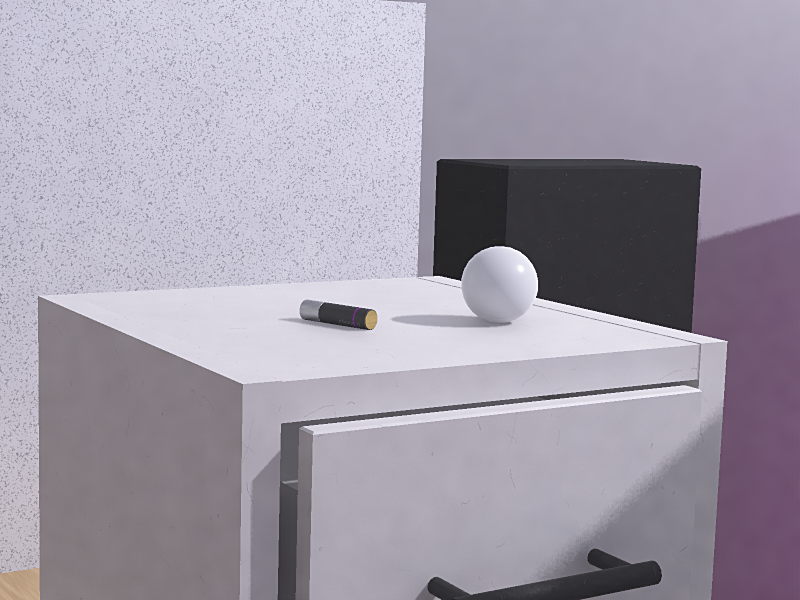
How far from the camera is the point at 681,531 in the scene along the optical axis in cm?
70.1

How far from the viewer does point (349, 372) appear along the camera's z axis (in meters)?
0.611

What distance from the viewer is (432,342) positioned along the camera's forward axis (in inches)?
27.15

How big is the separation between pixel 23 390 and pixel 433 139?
1491 millimetres

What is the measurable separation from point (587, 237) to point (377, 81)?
0.475 metres

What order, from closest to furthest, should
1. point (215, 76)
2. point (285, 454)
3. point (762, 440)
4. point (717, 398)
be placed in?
point (717, 398), point (285, 454), point (215, 76), point (762, 440)

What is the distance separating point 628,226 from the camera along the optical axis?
193.8 centimetres

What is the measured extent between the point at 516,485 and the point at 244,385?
0.459 feet

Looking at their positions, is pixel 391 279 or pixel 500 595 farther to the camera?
pixel 391 279

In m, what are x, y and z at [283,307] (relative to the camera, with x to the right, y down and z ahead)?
(-0.063, 0.004, 0.785)

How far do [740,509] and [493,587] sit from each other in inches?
92.38

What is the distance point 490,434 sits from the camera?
0.632 metres

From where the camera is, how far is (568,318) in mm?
776

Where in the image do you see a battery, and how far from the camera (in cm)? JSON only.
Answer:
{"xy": [338, 314], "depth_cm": 72.5}

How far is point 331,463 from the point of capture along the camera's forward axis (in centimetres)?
59.1

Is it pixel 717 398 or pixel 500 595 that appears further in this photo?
pixel 717 398

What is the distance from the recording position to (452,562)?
24.83 inches

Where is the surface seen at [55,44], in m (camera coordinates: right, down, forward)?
(-0.324, -0.240, 1.362)
